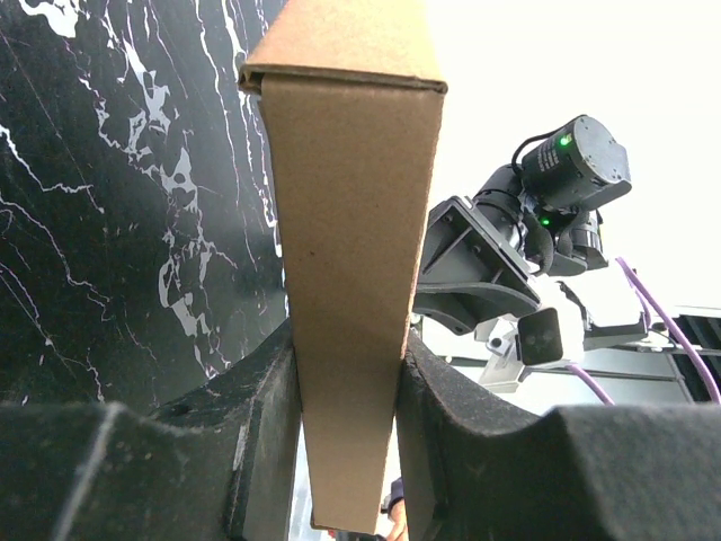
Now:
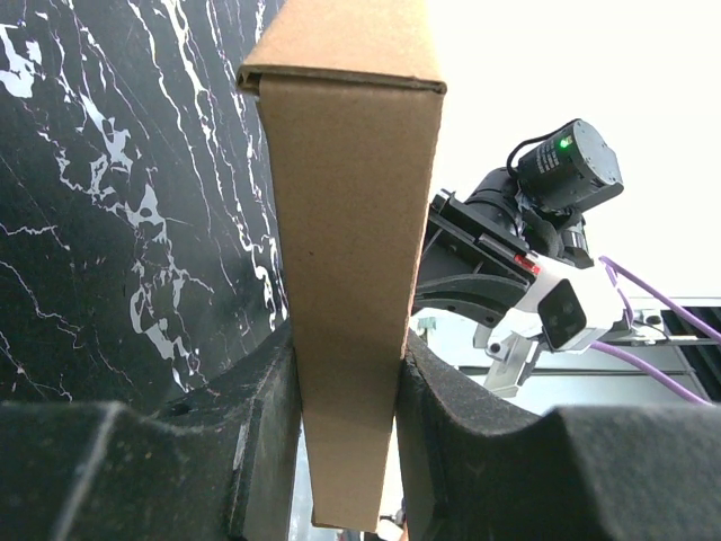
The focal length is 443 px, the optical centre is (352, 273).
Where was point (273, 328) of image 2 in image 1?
[287, 308]
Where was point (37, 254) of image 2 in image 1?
[71, 215]
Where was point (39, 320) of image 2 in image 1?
[70, 288]
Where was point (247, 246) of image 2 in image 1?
[270, 222]
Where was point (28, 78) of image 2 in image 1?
[72, 15]
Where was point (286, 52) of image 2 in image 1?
on the gripper
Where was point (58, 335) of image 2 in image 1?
[87, 305]
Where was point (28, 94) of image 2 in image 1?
[72, 33]
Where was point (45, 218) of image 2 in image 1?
[81, 175]
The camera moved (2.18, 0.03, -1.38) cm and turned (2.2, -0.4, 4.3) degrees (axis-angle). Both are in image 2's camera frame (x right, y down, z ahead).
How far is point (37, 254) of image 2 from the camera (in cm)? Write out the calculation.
Match in image 1: (71, 215)
Lens distortion: small
Without the rotation = (71, 215) rotated by (-2.2, 0.4, -4.3) degrees = (73, 253)
Parallax in x = 73 - 37 = 36 px
Pixels from centre = 73 - 352 = -279 px
Depth = (focal length * move right - pixels from centre * move ahead) / parallax = (443 * 2.18 - (-279) * (-1.38)) / 36 = (965.74 - 385.02) / 36 = 580.72 / 36 = 16.1 cm
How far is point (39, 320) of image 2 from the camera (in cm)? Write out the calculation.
Match in image 1: (70, 288)
Lens distortion: small
Without the rotation = (70, 288) rotated by (-2.2, 0.4, -4.3) degrees = (76, 326)
Parallax in x = 76 - 39 = 37 px
Pixels from centre = 76 - 352 = -276 px
Depth = (focal length * move right - pixels from centre * move ahead) / parallax = (443 * 2.18 - (-276) * (-1.38)) / 37 = (965.74 - 380.88) / 37 = 584.86 / 37 = 15.8 cm
